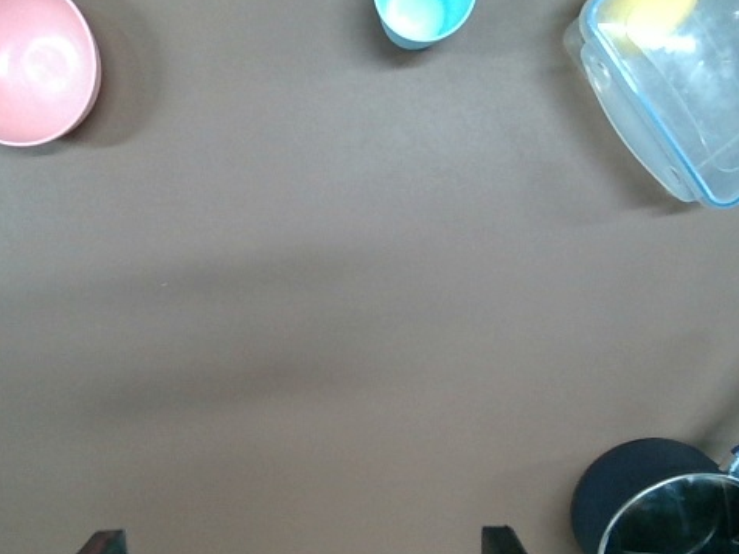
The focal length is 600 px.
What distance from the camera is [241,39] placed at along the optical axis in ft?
1.776

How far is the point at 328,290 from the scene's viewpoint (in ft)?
1.889

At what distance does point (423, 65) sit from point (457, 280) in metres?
0.196

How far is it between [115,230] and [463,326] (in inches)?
13.56

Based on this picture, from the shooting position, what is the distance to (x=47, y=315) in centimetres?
57.4

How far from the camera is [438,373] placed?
1.935 feet

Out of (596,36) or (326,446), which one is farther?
(326,446)

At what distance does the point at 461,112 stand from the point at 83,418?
475mm

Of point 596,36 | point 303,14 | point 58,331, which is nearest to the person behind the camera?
point 596,36

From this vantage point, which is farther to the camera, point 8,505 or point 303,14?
point 8,505

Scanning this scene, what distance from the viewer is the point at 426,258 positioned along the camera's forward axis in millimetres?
574

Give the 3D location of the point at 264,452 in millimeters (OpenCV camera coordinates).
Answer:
(-107, 179, 598)

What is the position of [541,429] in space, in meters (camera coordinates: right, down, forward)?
(0.172, 0.153, 0.601)

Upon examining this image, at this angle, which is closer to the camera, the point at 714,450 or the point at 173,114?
the point at 173,114

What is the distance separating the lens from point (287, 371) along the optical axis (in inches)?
23.08

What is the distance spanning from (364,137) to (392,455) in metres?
0.312

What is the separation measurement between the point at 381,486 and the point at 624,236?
1.120 ft

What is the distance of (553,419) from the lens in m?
0.600

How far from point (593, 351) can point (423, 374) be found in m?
0.168

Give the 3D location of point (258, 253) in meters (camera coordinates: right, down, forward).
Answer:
(-0.105, -0.021, 0.569)

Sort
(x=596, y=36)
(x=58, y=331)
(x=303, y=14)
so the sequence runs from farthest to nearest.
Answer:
1. (x=58, y=331)
2. (x=303, y=14)
3. (x=596, y=36)

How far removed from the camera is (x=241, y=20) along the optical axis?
53.9 centimetres

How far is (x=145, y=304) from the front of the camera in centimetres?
57.4
